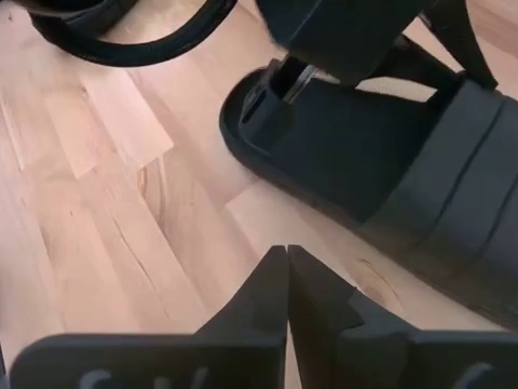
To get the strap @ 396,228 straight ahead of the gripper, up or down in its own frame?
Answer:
Down.
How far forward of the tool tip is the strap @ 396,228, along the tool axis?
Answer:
7.0 centimeters.
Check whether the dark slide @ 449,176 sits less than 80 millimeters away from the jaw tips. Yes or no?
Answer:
No.
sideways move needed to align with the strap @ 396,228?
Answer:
Right: 6.1 centimeters.
